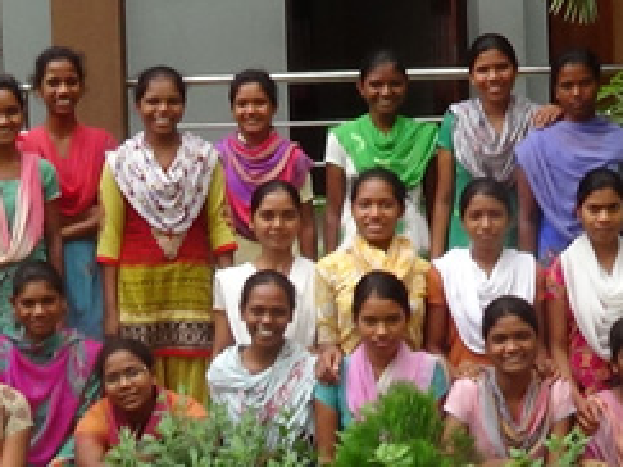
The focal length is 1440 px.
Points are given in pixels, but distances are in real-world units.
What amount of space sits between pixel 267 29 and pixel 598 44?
78.2 inches

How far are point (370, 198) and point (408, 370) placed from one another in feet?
1.97

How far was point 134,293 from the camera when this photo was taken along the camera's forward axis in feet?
16.5

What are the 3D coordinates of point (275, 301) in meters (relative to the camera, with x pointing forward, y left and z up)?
(4.40, 0.11, -0.21)

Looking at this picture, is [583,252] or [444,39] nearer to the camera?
[583,252]

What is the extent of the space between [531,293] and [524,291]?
3 centimetres

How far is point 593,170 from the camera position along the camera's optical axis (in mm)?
4869

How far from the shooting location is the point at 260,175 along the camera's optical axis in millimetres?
5117

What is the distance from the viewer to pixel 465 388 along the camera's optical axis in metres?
4.38

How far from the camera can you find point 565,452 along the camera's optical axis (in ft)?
12.9

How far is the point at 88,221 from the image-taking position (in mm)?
5129

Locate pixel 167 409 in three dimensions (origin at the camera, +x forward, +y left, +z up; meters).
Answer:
(4.44, 0.44, -0.54)

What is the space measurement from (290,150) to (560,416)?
4.58ft

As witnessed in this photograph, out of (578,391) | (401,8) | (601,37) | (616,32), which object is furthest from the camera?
(401,8)

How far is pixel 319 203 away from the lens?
6371mm

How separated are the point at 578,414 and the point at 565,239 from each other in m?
0.76

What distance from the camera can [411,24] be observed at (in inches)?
418

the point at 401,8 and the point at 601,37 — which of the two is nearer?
the point at 601,37

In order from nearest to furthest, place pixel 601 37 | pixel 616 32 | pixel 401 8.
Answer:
pixel 616 32 < pixel 601 37 < pixel 401 8

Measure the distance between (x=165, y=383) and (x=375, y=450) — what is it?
1.48 meters

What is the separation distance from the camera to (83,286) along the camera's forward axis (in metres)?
5.18

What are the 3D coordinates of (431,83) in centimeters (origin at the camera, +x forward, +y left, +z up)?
(1013, -83, 104)

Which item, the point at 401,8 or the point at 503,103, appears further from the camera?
the point at 401,8
